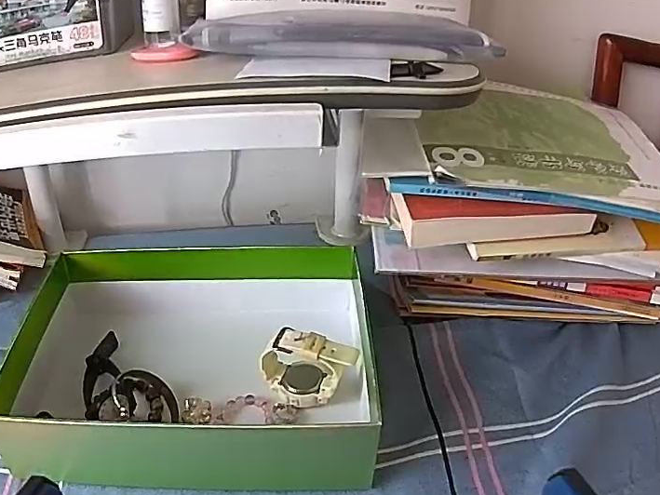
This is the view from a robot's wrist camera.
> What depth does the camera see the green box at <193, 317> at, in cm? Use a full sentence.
The z-distance from the camera to the green box at <193, 317> is 53.2 cm.
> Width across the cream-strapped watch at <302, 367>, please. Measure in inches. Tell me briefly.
The width of the cream-strapped watch at <302, 367> is 2.6 in.
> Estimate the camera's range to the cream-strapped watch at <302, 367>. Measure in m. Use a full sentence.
The camera sees the cream-strapped watch at <302, 367> at a depth of 0.466 m.
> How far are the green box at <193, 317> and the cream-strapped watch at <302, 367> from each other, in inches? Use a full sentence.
A straight line from the green box at <193, 317> to the cream-strapped watch at <302, 367> would be 5.1 in long.
